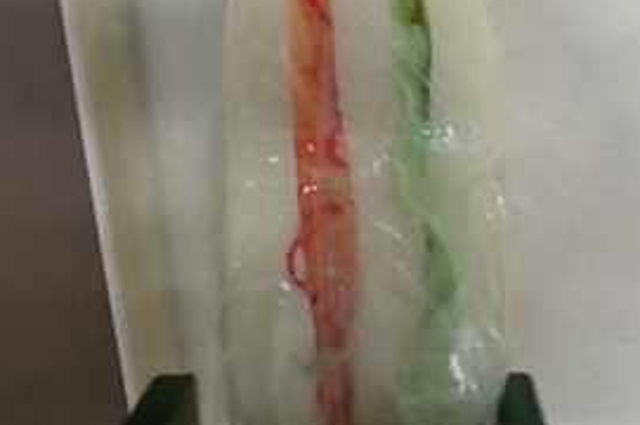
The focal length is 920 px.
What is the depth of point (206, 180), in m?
0.219
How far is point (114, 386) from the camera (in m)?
0.236
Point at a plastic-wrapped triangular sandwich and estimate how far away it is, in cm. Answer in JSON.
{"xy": [362, 244], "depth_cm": 15.3}
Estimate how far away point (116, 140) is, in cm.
21.4
